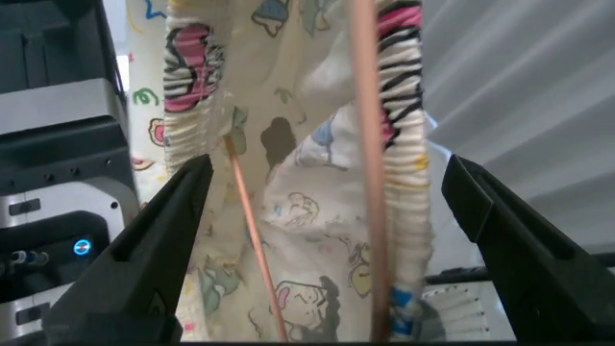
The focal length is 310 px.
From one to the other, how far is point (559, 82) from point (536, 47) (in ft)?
0.465

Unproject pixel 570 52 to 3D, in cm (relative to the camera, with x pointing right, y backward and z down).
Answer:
(82.5, -96.0, -37.0)

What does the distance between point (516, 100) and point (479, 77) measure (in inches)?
7.17

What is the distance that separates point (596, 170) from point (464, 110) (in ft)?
1.709

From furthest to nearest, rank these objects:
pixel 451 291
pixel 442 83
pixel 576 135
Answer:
pixel 442 83, pixel 576 135, pixel 451 291

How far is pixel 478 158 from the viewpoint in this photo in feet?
4.293

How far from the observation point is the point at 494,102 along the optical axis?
3.990 ft

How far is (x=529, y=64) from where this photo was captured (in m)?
1.071

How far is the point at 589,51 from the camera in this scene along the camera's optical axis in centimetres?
92.0

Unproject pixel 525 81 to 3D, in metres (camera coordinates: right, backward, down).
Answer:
(0.781, -1.098, -0.321)

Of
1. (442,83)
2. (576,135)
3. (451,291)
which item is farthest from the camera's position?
(442,83)

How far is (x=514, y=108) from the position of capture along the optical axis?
1155 mm

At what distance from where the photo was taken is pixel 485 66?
4.037ft

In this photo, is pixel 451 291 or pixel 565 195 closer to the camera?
pixel 451 291

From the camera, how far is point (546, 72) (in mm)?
1033

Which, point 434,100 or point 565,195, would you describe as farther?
point 434,100

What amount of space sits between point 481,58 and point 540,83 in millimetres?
254

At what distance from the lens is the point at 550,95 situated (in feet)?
3.407

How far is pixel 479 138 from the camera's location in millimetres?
1325

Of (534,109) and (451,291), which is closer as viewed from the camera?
(451,291)

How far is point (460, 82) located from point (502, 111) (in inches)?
8.95

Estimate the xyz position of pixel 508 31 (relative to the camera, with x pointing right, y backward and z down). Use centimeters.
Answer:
(73.7, -111.8, -50.7)

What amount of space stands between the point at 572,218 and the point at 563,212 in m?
0.029
